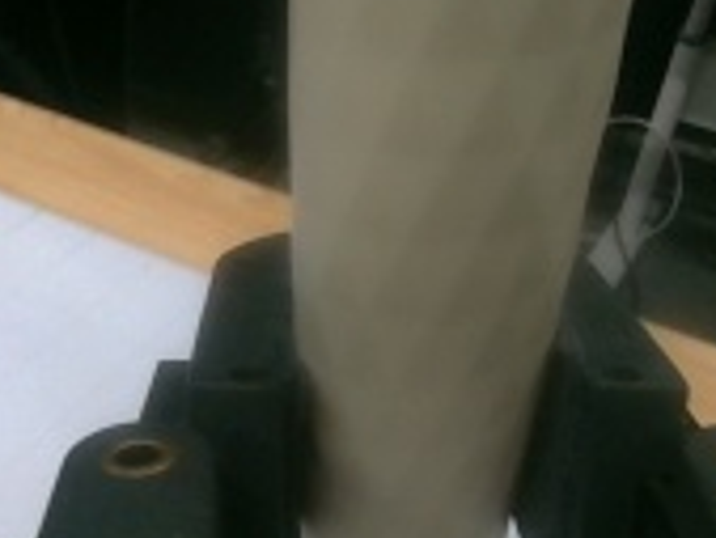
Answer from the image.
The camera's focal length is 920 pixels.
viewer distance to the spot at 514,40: 0.062m
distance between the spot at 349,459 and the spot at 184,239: 0.346m
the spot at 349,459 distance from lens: 0.085m
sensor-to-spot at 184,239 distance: 0.420m
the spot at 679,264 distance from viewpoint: 1.611m
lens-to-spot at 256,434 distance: 0.078m
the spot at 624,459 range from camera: 0.079m
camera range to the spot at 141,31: 1.489m
